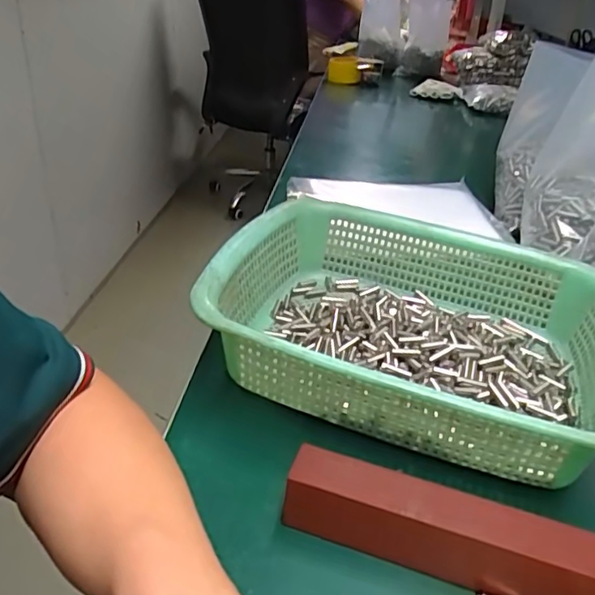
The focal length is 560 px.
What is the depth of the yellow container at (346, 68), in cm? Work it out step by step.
Opposite edges: (326, 72), (360, 72)
True span ≈ 8.9 cm
Span in the image = 360 - 326 = 34 px
Depth = focal length * true span / span in the image = 560 * 8.9 / 34 = 146.6 cm
